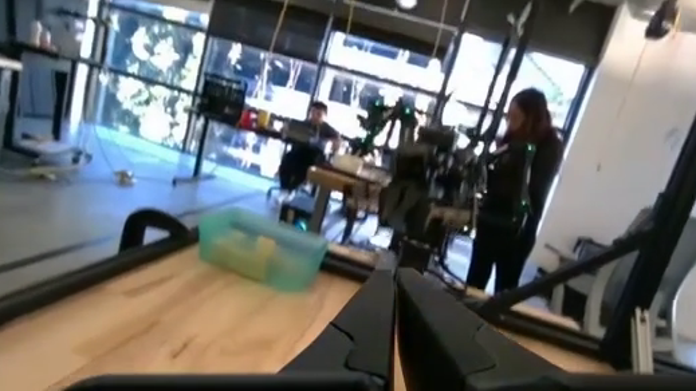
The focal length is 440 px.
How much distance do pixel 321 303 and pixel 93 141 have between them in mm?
4929

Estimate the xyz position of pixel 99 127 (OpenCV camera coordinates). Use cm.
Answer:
(-276.5, -75.1, 488.1)

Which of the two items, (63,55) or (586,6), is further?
(586,6)

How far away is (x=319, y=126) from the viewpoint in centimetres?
468.5

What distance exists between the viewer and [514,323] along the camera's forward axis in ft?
2.418

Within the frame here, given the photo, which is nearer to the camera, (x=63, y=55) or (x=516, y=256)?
(x=516, y=256)

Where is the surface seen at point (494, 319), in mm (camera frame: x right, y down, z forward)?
(253, 215, 741)

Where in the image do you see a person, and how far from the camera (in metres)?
(508, 197), 2.207 metres

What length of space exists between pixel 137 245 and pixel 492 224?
1893mm

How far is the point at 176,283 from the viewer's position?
576 mm

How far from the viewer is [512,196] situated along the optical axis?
219.8 cm

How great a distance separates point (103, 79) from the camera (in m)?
4.836

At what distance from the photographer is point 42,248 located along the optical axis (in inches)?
93.48

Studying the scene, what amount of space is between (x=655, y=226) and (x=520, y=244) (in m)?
1.642

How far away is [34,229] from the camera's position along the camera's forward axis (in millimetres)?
2578

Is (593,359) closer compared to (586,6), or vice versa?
(593,359)

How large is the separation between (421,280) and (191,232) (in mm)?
683

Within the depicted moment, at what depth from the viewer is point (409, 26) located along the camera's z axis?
4.784 metres
